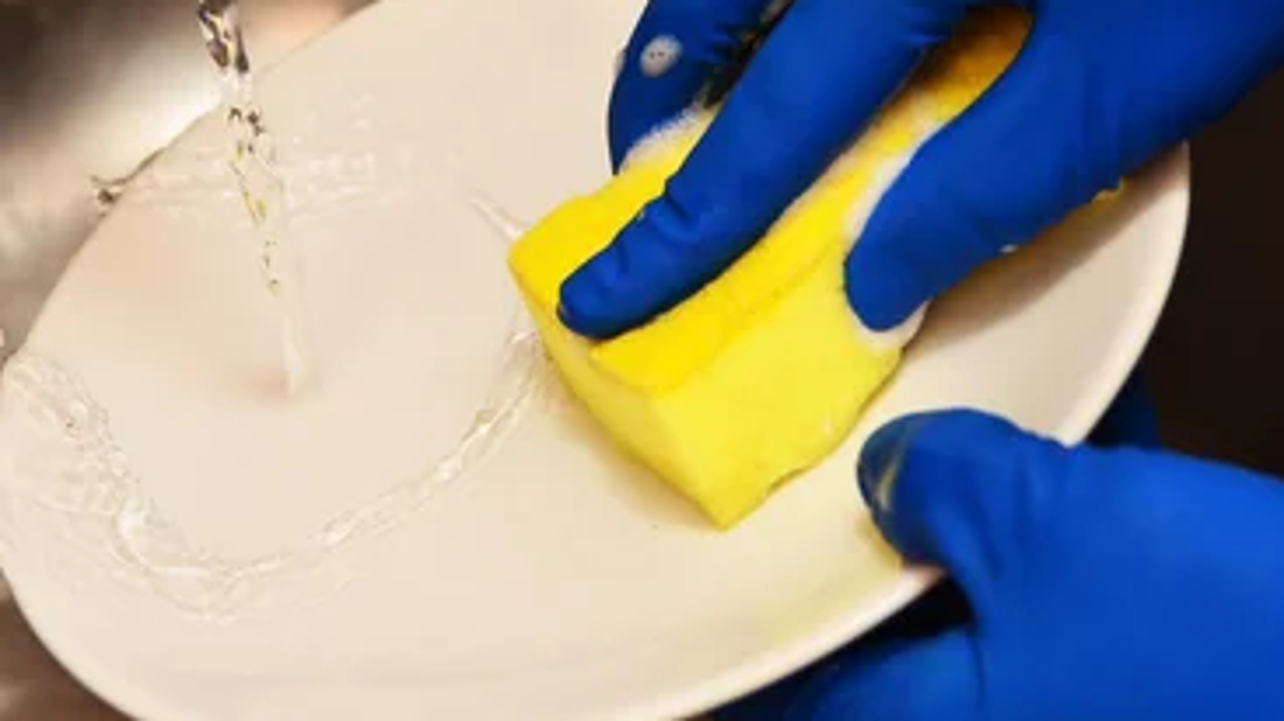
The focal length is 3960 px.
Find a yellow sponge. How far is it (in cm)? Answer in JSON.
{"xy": [757, 313], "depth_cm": 69.9}
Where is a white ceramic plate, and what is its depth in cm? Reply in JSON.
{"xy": [442, 418], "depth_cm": 75.6}
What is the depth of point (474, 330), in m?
0.771
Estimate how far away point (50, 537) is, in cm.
73.4
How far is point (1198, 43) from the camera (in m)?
0.704
